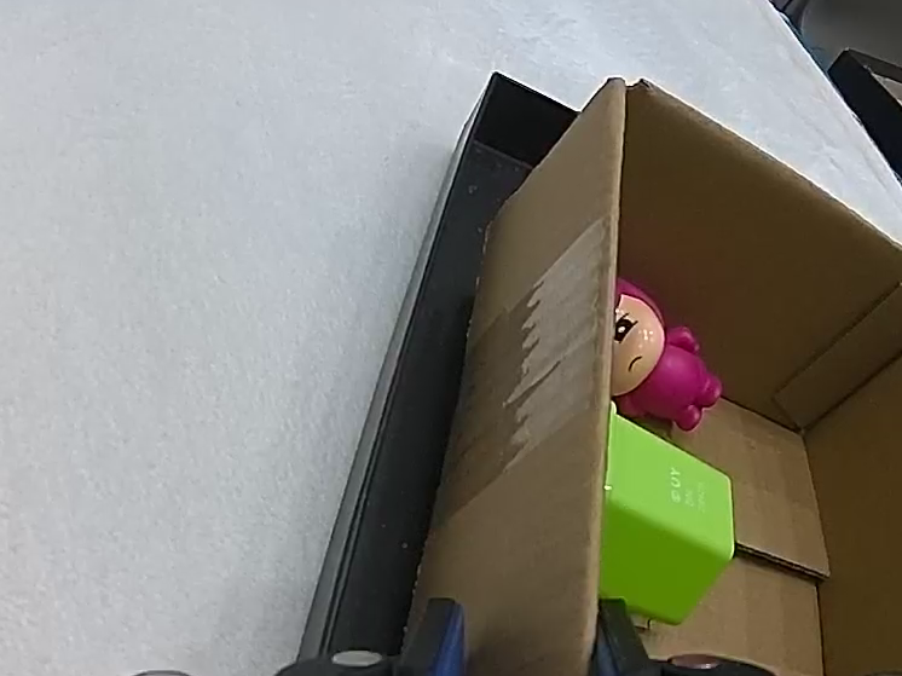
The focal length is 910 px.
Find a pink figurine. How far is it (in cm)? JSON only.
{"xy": [659, 377], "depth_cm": 29.1}
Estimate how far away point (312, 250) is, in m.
0.300
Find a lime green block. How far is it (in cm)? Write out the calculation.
Location: (665, 503)
Endpoints: (662, 620), (673, 445)
Size in the image = sqrt((673 - 662)^2 + (620 - 445)^2) = 175 px
Actual size: about 4.8 cm
Distance from the camera = focal length * actual size / size in the image = 910 * 4.8 / 175 = 25.0 cm
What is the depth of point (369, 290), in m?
0.302
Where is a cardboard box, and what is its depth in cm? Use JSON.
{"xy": [860, 426], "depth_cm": 32.4}
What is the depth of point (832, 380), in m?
0.330
